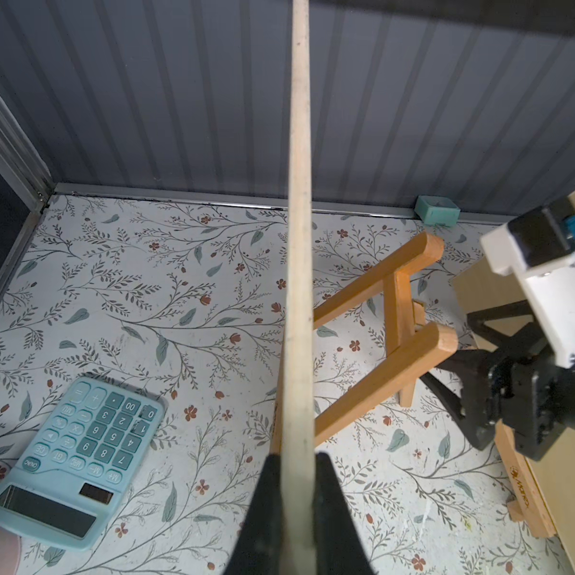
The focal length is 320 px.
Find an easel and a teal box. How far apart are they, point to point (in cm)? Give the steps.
Easel: at (395, 375), depth: about 21.6 cm
Teal box: at (436, 209), depth: about 55.9 cm
Offset in the image plane: about 25.4 cm
Depth offset = 55.9 - 21.6 = 34.3 cm
Distance = sqrt(offset in the image plane^2 + depth offset^2) = sqrt(25.4^2 + 34.3^2) = 42.7 cm
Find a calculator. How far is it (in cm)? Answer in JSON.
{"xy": [74, 457], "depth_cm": 34.9}
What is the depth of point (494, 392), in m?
0.207
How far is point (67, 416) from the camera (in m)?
0.372
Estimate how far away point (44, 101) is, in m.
0.467
